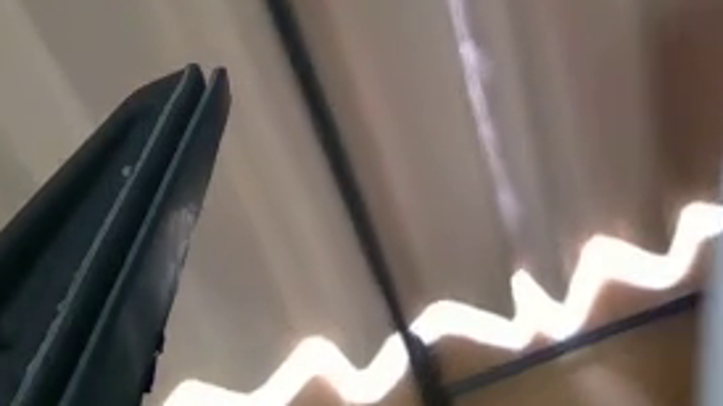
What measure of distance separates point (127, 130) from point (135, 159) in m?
0.01

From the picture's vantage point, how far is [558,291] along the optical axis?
1.26m

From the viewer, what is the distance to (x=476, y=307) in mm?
1274

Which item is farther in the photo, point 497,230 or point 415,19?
point 497,230

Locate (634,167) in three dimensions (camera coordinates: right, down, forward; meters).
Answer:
(0.366, -0.047, 1.113)

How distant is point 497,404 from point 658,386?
0.23 m

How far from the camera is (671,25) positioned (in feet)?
3.19

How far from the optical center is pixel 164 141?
0.18m

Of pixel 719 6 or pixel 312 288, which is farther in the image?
pixel 312 288

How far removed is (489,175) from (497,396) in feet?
1.14

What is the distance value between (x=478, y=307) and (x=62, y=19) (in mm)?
696

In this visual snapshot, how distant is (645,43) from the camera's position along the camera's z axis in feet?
3.23

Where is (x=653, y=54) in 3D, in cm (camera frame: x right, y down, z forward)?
(35.4, -18.0, 99.8)

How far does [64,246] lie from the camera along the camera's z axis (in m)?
0.15

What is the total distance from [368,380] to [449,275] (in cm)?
21.9

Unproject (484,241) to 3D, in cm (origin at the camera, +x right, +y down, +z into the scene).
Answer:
(17.2, 5.2, 118.4)

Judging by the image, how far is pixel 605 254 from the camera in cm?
122.8

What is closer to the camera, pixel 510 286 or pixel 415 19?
pixel 415 19

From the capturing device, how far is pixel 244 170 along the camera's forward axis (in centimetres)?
105.4

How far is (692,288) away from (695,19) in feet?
1.49

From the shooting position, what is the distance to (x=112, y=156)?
0.581 feet
